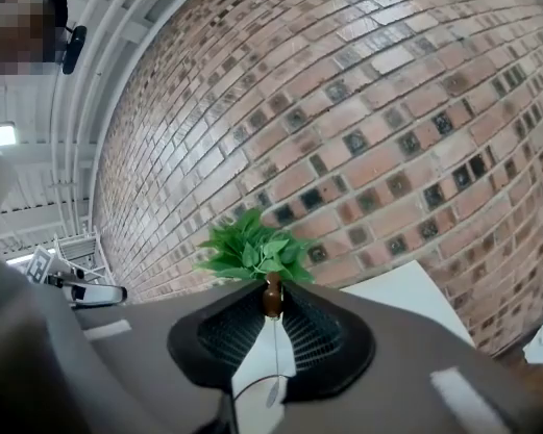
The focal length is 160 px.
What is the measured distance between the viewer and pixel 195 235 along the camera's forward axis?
0.54 m

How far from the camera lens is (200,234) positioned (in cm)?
52.3

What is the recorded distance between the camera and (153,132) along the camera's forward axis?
0.56m

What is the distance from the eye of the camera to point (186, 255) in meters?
0.59

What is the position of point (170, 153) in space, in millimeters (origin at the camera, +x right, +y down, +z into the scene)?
(-393, -239, 521)

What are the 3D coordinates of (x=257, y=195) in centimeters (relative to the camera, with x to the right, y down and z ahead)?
(-3.5, -5.6, 39.8)

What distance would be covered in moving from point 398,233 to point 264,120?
407mm

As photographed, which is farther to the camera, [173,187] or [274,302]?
[173,187]

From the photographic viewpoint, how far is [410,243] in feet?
0.89

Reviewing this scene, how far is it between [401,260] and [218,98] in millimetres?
650

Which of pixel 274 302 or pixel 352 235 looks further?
pixel 352 235

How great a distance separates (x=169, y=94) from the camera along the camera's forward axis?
479 mm

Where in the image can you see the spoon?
(273, 391)

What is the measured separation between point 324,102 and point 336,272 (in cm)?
39.3

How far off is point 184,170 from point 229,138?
21.9 centimetres

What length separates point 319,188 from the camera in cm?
33.1

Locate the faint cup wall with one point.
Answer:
(236, 402)

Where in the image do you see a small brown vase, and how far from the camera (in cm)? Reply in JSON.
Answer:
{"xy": [273, 300], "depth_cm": 9.9}

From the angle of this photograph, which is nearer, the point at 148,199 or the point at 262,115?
the point at 262,115

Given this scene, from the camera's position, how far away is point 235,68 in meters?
0.34
